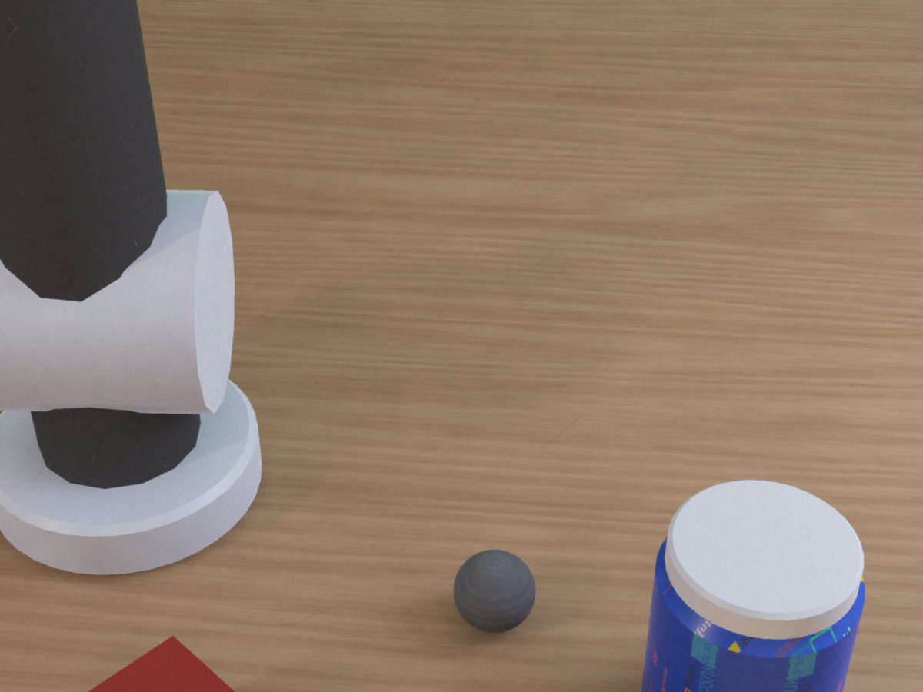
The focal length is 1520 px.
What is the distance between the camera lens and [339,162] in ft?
3.552

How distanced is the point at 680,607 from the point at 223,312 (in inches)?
11.22

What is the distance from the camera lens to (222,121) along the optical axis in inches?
44.44

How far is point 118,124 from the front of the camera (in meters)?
0.648

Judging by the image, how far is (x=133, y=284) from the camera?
691mm

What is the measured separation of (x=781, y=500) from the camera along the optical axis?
2.099 ft

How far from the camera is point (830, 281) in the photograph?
96.9cm

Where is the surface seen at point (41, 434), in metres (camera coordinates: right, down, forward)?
(-0.211, 0.045, 0.762)

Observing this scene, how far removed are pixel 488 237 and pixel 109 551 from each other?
36.3 centimetres

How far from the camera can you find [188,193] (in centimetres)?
73.3

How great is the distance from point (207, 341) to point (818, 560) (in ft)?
0.986

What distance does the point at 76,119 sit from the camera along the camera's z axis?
633mm

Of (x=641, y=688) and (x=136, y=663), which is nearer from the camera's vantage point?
(x=136, y=663)

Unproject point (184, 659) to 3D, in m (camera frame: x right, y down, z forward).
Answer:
(-0.120, 0.136, 0.658)

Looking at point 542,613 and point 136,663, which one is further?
point 542,613

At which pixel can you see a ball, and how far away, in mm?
(494, 590), 712 mm

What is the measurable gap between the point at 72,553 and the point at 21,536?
3.1 cm
